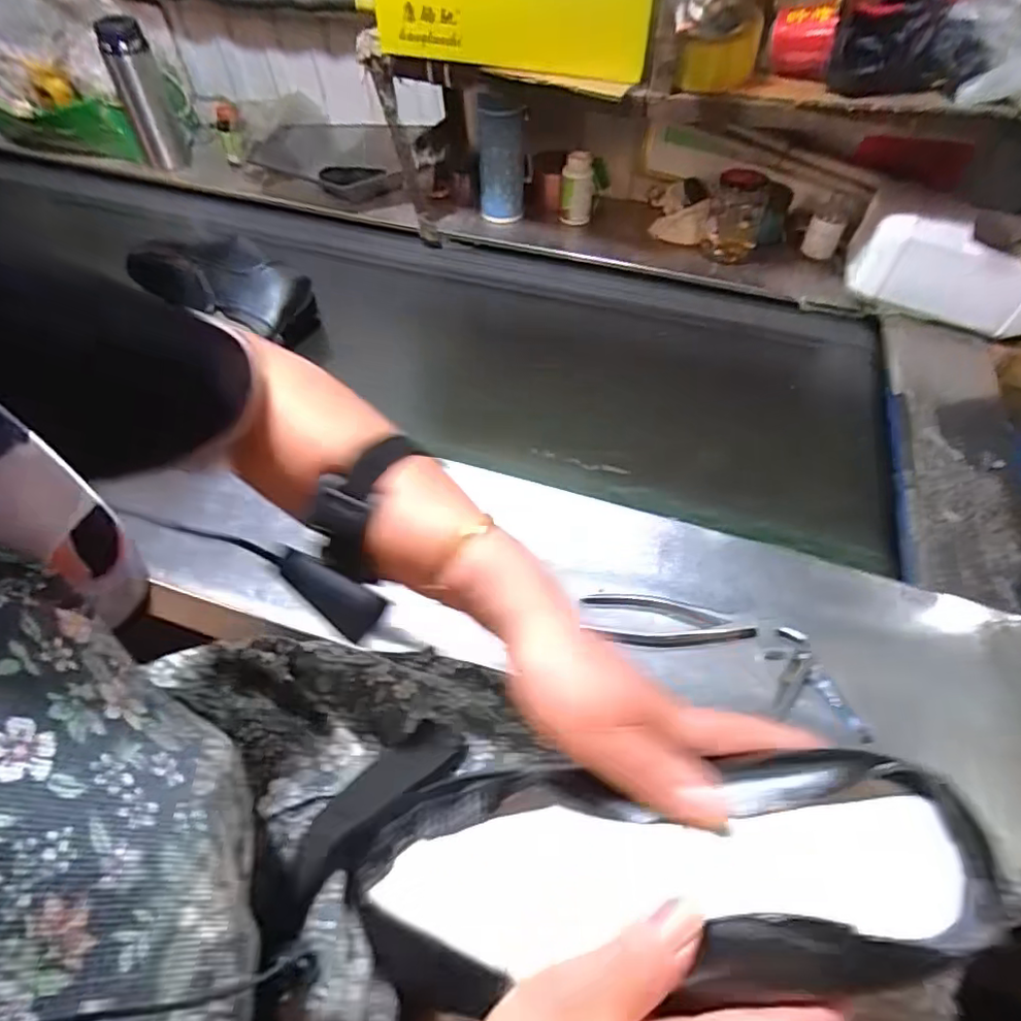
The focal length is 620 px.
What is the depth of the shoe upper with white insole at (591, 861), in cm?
28.2
